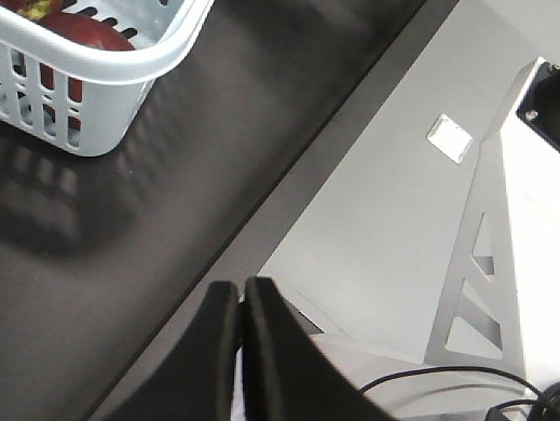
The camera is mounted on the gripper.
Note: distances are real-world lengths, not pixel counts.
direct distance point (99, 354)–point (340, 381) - 10.9 inches
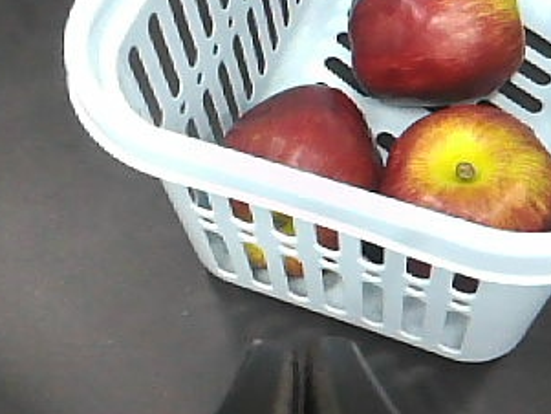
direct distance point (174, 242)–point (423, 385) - 5.0 inches
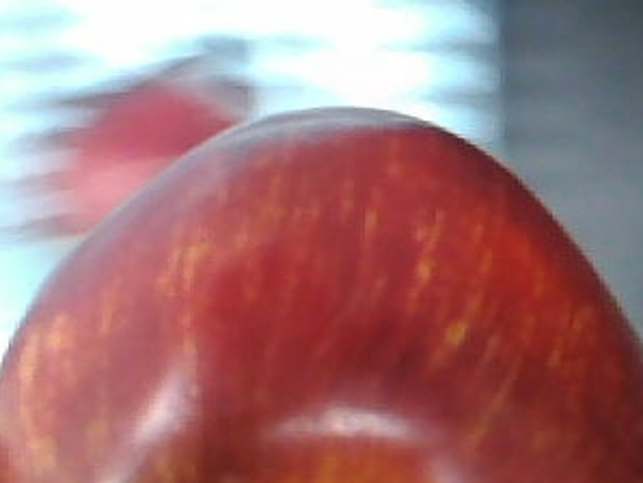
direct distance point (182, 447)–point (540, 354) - 1.3 inches
